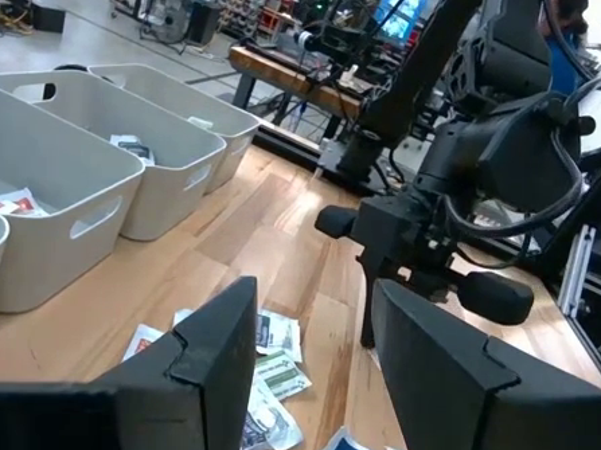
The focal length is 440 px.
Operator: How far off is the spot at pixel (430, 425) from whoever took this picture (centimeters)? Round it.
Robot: The camera is 8 centimeters from the spot at pixel (430, 425).
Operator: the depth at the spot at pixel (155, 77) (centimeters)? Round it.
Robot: It's roughly 59 centimeters from the lens.
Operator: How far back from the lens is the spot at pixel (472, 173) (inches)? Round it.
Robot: It's about 13 inches away.
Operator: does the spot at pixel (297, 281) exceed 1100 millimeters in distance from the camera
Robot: No.
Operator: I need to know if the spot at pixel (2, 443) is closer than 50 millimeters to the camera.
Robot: Yes.
